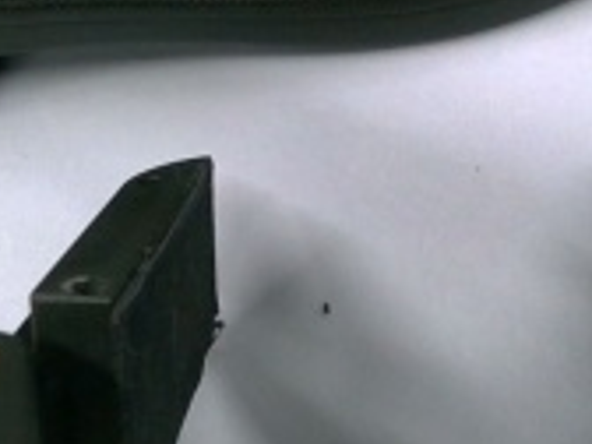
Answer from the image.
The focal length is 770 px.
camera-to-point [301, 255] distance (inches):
4.6
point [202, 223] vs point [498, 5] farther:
point [498, 5]
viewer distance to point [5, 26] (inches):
4.4
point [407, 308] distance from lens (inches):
4.4
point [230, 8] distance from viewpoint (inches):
4.5
